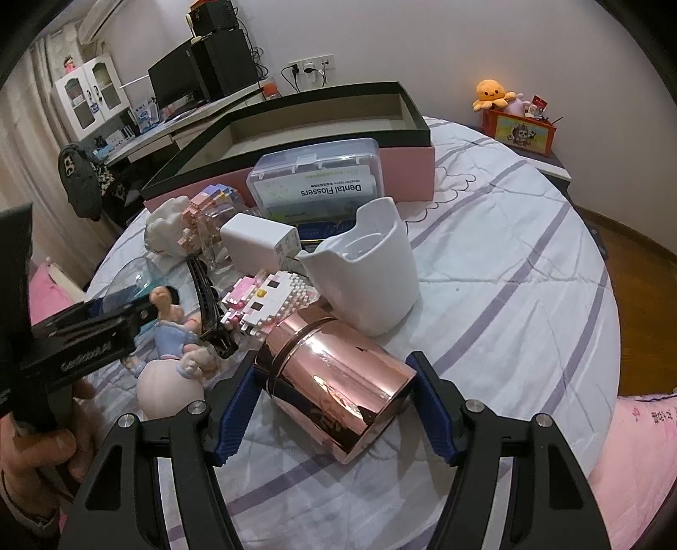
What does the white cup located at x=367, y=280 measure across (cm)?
4.6 cm.
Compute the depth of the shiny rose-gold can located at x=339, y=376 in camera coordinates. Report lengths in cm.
8.7 cm.
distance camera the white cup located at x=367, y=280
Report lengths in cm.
10.9 cm.
